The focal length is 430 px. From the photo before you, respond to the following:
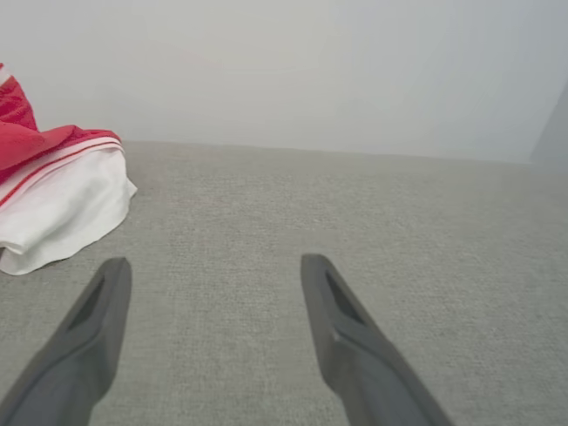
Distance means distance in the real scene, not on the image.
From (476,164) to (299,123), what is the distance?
0.292m

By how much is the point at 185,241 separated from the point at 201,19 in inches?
16.46

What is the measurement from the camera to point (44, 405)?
6.2 cm

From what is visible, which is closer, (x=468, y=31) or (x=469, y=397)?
(x=469, y=397)

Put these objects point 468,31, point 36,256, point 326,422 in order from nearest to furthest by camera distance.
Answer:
point 326,422 < point 36,256 < point 468,31

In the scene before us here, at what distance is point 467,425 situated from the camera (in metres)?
0.211

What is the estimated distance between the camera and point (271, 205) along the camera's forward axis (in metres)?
0.344

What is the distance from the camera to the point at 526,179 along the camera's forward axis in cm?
44.8

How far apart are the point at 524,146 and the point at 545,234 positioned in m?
0.477

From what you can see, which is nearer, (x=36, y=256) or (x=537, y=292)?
(x=36, y=256)

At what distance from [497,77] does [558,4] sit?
11.9 cm

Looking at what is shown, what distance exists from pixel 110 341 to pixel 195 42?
595 mm

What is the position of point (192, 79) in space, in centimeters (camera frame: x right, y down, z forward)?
(-13.6, -19.9, 62.8)

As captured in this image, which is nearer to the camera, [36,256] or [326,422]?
[326,422]

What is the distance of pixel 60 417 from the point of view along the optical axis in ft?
0.206

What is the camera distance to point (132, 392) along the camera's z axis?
19.4 centimetres

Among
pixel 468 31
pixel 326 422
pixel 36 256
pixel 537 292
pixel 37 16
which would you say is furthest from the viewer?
pixel 468 31

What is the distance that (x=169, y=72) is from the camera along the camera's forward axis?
0.617 metres

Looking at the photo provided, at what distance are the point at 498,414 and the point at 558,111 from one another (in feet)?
2.390

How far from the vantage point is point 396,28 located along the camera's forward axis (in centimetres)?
63.7

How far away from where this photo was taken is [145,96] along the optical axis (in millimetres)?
629

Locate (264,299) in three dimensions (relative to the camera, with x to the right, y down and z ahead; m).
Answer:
(-0.012, 0.052, 0.254)

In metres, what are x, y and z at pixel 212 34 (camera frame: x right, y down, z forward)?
(-0.102, -0.253, 0.601)
